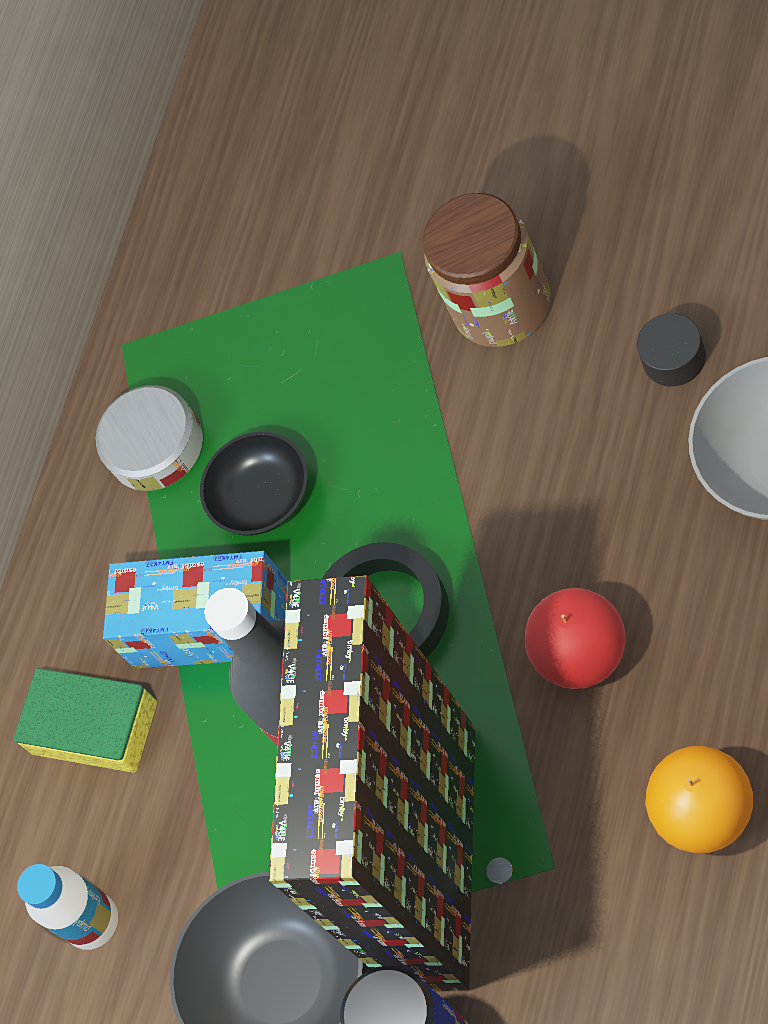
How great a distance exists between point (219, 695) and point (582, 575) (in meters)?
0.302

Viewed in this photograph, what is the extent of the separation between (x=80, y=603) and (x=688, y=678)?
1.670 ft

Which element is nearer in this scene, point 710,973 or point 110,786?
point 710,973

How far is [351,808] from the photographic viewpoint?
1.427m

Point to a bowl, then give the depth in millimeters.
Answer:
[258,961], 1719 millimeters

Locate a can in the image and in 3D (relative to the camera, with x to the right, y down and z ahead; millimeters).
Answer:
[149,438], at (-193, -61, 1900)

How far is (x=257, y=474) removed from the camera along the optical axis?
1895mm

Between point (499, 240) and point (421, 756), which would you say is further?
point (499, 240)

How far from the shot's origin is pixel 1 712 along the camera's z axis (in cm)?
187.3

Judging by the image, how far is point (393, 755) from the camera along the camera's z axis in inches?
59.86

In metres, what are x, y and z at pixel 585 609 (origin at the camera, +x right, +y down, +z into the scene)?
(0.148, 0.072, 1.698)

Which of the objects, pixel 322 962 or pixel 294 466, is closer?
pixel 322 962

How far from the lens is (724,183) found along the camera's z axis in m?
1.895

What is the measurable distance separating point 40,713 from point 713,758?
0.539 meters

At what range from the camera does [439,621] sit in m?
1.779

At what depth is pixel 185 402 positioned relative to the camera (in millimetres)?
1910

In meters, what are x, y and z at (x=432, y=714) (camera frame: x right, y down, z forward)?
(0.034, 0.143, 1.629)

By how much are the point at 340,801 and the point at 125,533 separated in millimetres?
541

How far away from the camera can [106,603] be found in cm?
180.7
